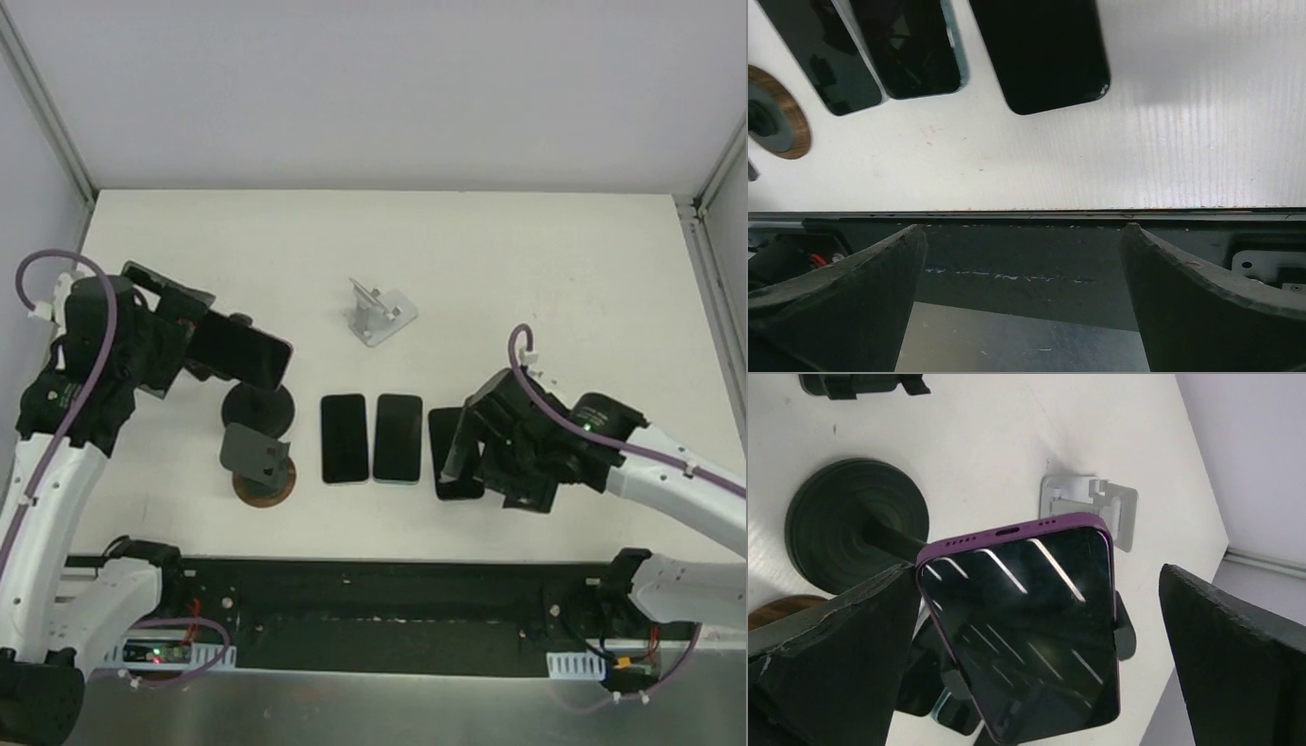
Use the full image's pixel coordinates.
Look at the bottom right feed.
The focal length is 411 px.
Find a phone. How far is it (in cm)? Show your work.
Position in the image: (1025, 623)
Endpoints: (945, 649), (1116, 613)
Apparent span = √((1116 - 945)² + (649 - 613)²) = 175 px
Actual span ≈ 6.3 cm
Distance from the camera = focal length × actual span / apparent span = 411 × 6.3 / 175 = 14.8 cm
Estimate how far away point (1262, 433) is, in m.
0.669
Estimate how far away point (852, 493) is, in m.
0.313
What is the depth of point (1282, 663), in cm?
7.2
